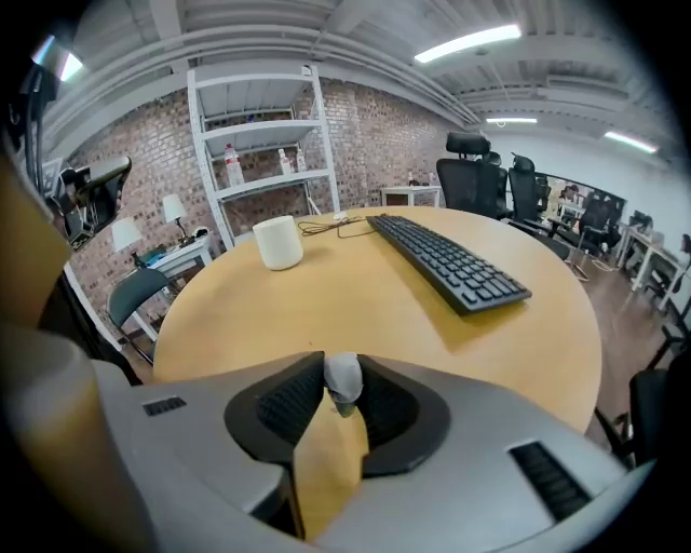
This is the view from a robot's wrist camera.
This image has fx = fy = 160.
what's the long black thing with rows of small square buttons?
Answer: a keyboard
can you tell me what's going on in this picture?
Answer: a gripper is holding a small greyish-white object over a round wooden table with a white cup and a black keyboard on it, in an office with brick walls, shelves and black chairs.
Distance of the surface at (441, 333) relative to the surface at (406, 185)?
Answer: Roughly 9.5 ft.
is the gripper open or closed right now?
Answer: closed around a small object
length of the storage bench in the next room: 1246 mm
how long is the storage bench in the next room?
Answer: the storage bench in the next room is 1246 mm long.
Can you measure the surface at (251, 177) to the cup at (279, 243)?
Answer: About 5.2 ft apart.
